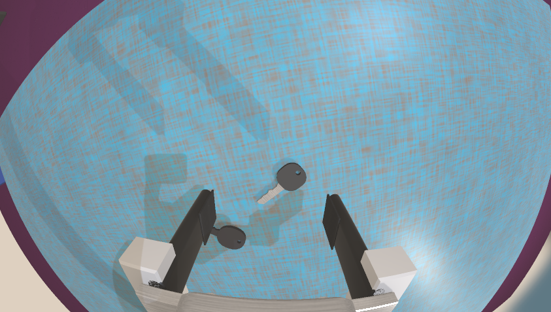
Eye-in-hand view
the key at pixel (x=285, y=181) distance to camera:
7 inches.
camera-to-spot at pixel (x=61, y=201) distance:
7 inches.
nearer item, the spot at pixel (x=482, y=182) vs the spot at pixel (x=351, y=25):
The spot at pixel (x=351, y=25).
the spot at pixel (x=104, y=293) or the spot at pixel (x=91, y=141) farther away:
The spot at pixel (x=104, y=293).
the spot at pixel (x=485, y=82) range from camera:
5 inches.
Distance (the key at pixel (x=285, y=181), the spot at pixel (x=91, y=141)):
8 inches.
